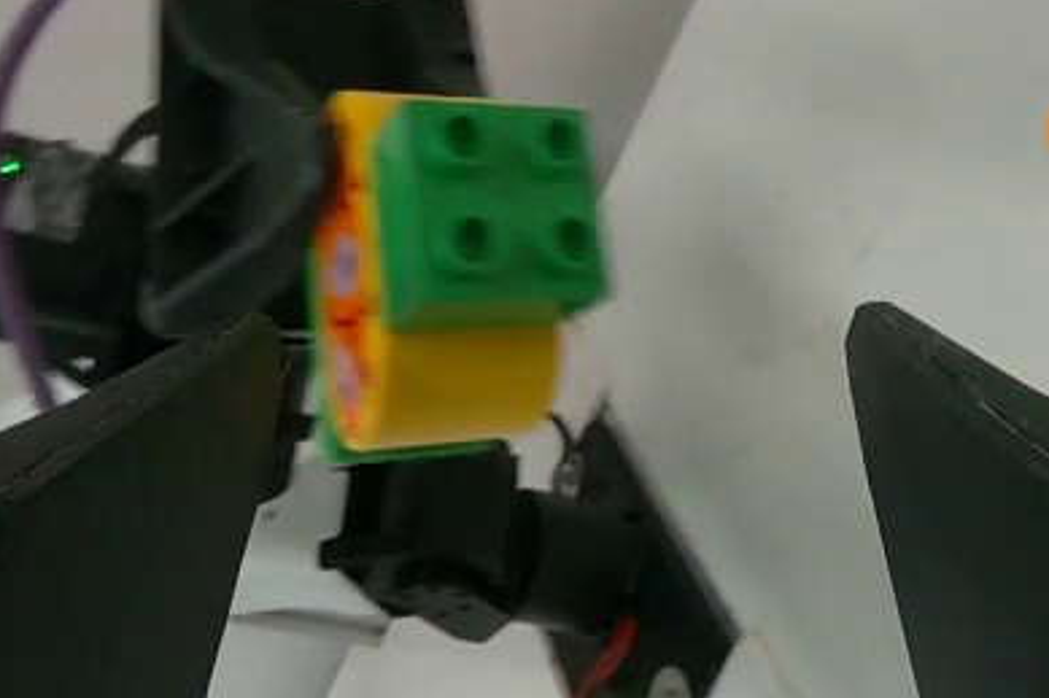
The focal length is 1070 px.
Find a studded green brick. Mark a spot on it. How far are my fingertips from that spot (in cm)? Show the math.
Where the fingertips would meet: at (563, 328), depth ≈ 14.9 cm
Studded green brick: at (484, 184), depth ≈ 16.2 cm
Forward = object depth - fingertip depth = 16.2 - 14.9 = 1.3 cm
Right of the fingertips ≈ -1.3 cm
Down from the fingertips ≈ -2.0 cm
Total distance = sqrt(forward^2 + right^2 + down^2) = sqrt(1.3^2 + (-1.3)^2 + (-2.0)^2) = 2.7 cm
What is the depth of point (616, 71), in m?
0.781
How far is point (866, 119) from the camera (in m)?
0.488
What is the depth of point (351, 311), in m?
0.184
